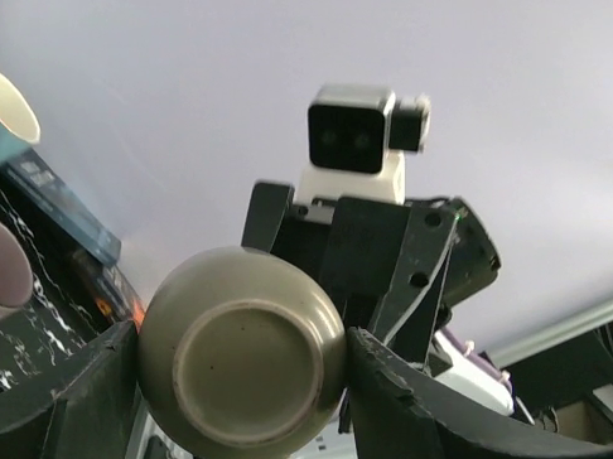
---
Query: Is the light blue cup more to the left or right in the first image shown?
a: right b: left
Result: b
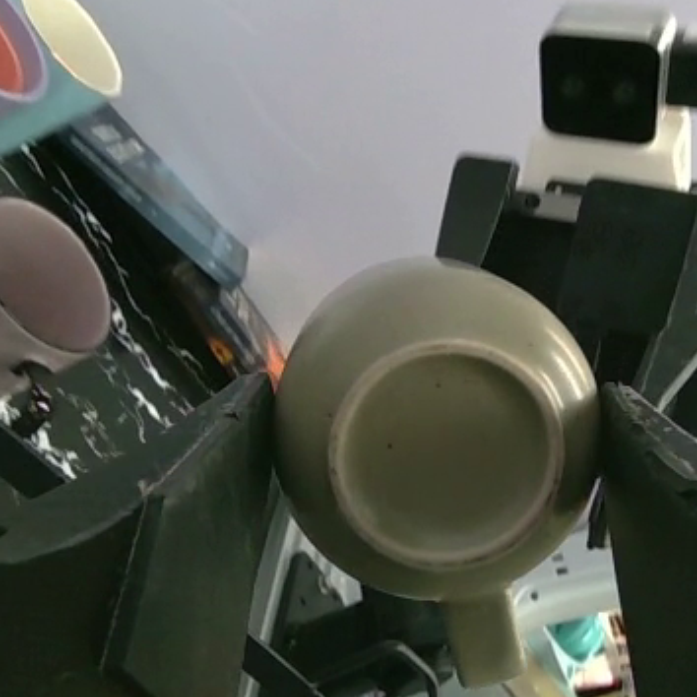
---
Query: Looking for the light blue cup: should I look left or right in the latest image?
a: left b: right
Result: a
